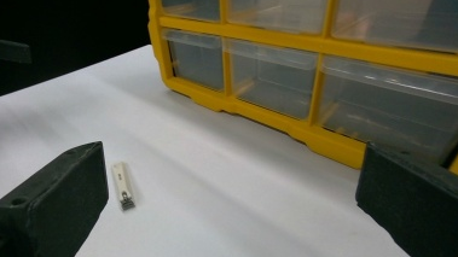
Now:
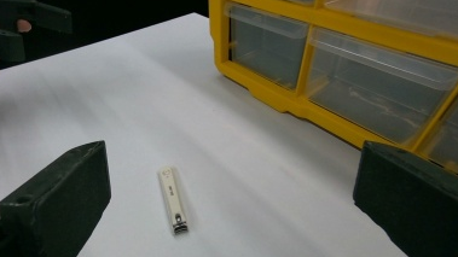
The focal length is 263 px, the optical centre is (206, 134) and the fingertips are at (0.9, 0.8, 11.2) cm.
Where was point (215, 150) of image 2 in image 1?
[161, 145]
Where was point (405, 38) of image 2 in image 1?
[280, 36]
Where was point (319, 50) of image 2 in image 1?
[234, 55]
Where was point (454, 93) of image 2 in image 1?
[318, 71]
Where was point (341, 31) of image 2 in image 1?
[242, 38]
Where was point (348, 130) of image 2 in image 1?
[269, 117]
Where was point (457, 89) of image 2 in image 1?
[318, 68]
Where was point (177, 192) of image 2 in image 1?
[125, 177]
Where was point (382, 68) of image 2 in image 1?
[272, 61]
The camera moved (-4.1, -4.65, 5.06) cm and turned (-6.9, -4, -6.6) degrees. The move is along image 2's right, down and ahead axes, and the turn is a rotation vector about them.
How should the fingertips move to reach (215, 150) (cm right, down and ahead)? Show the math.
Match in image 1: (161, 145)
Lens distortion: small
With the camera's turn undone = (161, 145) rotated by (6.9, 4, 6.6) degrees = (180, 109)
Shift in y = 109 − 150 = -41 px
Pixels from centre = 109 − 134 = -25 px
Depth = (focal length × move down − pixels from centre × move ahead) ÷ shift = (263 × (-4.65) − (-25) × 5.06) ÷ (-41) = (-1222.95 − (-126.5)) ÷ (-41) = -1096.45 ÷ (-41) = 26.7 cm
Right of the camera = (x − centre x) × depth ÷ focal length = (215 − 206) × 26.7 ÷ 263 = 0.9 cm
Down from the camera = (y − centre y) × depth ÷ focal length = (150 − 134) × 26.7 ÷ 263 = 1.6 cm
From the fingertips = (right, down, depth) − fingertips = (0.9, 1.6, 26.7) − (0.9, 0.8, 11.2) = (0.0, 0.8, 15.5) cm
If I closed now, would that point be between the fingertips? no
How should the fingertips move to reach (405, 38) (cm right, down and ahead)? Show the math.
Match in image 1: (280, 36)
Lens distortion: small
With the camera's turn undone = (280, 36) rotated by (6.9, 4, 6.6) degrees = (318, 6)
Shift in x = 318 − 405 = -87 px
Pixels from centre = 318 − 206 = 112 px
Depth = (focal length × move right − pixels from centre × move ahead) ÷ shift = (263 × (-4.1) − 112 × 5.06) ÷ (-87) = (-1078.3 − 566.72) ÷ (-87) = -1645.02 ÷ (-87) = 18.9 cm
Right of the camera ≈ 14.4 cm
Down from the camera ≈ -7.1 cm
From the fingertips = (right, down, depth) − fingertips = (14.4, -7.1, 18.9) − (0.9, 0.8, 11.2) = (13.5, -7.9, 7.7) cm
If I closed now, would that point be between the fingertips? no
